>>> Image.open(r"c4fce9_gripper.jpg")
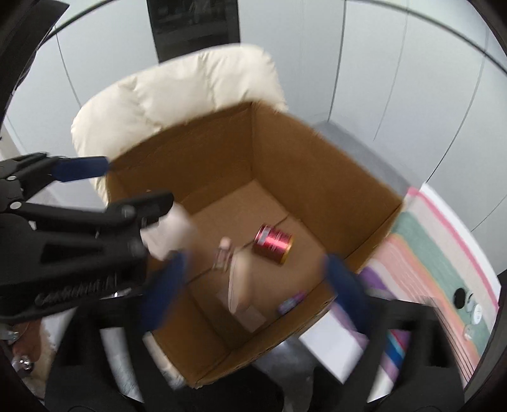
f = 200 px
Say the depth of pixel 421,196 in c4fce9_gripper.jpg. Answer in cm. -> 38.7
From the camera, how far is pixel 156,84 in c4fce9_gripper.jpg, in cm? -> 33.0
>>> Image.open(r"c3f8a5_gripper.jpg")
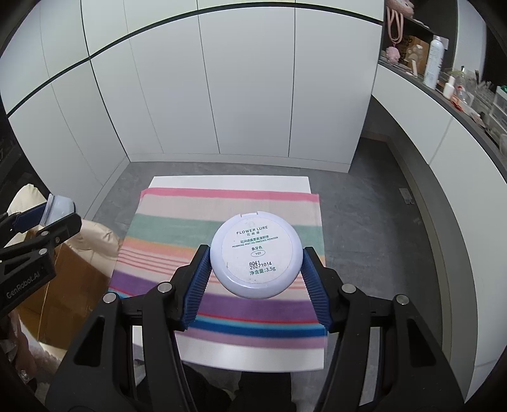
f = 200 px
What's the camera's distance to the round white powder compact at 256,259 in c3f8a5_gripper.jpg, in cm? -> 10.5
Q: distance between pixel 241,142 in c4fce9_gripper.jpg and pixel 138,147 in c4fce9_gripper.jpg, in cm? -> 20.1
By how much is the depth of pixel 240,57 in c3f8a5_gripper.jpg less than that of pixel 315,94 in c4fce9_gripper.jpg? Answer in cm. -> 34.9
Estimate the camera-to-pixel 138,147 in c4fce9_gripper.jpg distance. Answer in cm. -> 24.7
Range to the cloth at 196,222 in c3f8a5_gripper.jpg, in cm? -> 51.8
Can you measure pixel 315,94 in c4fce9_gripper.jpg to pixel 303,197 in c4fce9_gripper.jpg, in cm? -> 111.9
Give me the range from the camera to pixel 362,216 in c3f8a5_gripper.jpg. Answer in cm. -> 103.1
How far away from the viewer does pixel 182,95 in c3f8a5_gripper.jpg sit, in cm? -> 99.8
